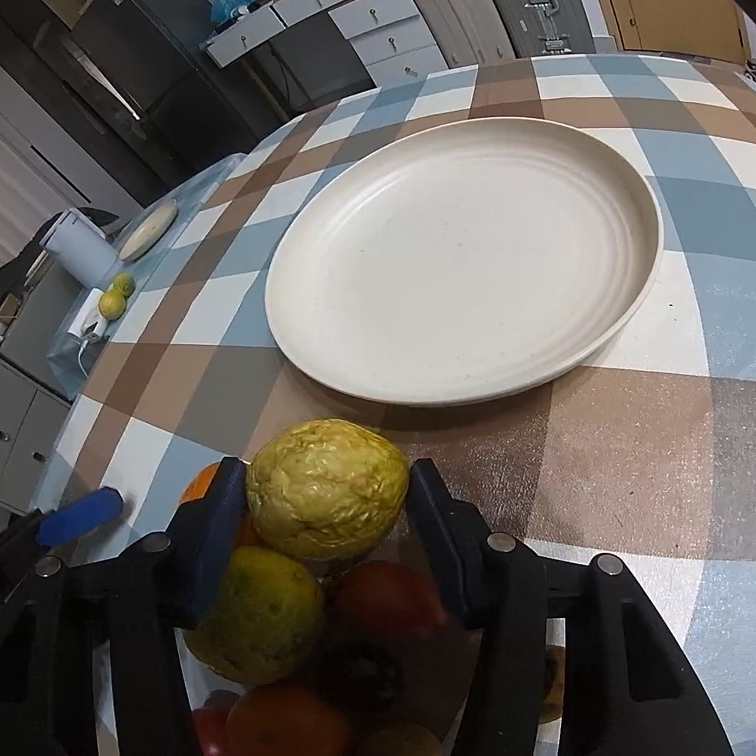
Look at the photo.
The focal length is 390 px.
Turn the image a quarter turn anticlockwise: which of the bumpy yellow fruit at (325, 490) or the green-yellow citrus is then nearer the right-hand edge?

the green-yellow citrus

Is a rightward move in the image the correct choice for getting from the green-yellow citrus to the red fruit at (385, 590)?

yes

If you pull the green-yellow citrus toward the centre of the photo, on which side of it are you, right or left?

right

